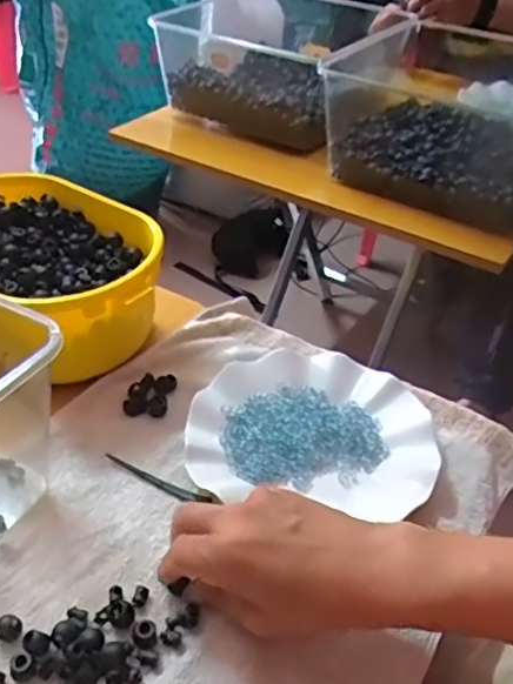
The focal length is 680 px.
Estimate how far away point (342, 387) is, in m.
0.52
